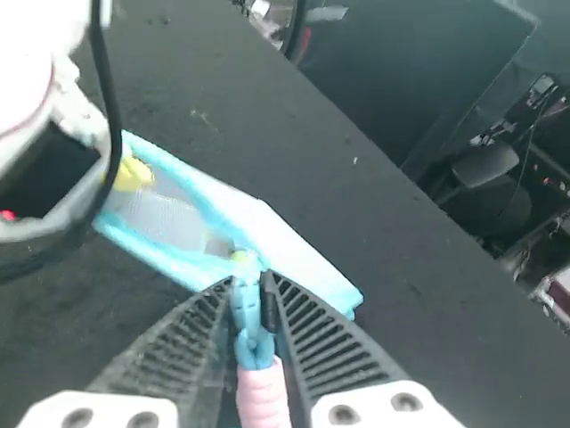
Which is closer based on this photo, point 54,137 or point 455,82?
point 54,137

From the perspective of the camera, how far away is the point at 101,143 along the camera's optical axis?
130 millimetres

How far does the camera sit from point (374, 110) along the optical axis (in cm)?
71.7

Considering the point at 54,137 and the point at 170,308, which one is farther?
the point at 170,308

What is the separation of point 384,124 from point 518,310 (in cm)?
39.9

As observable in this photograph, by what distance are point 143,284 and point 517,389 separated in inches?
12.94

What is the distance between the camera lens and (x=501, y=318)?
1.301 feet

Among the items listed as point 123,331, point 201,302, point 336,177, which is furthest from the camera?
point 336,177

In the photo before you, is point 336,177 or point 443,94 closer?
point 336,177

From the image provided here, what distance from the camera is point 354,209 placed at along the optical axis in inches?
16.17

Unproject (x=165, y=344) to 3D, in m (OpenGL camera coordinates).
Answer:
(-0.027, -0.031, -0.094)

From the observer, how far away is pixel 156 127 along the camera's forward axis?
0.380m

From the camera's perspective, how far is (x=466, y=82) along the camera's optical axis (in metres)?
0.601

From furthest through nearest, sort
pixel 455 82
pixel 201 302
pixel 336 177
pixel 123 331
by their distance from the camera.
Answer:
pixel 455 82, pixel 336 177, pixel 123 331, pixel 201 302

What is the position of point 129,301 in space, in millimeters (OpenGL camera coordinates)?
(-103, -63, -277)

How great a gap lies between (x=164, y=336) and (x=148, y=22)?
465 millimetres

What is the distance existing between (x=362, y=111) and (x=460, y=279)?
41.2 cm

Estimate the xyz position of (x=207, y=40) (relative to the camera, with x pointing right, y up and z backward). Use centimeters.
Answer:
(-8.7, 20.6, -49.2)

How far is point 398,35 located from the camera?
0.648 m

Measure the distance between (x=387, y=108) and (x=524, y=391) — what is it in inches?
18.98

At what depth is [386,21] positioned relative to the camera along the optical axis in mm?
656

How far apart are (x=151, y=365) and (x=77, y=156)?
0.237ft

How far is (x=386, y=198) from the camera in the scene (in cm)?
43.9
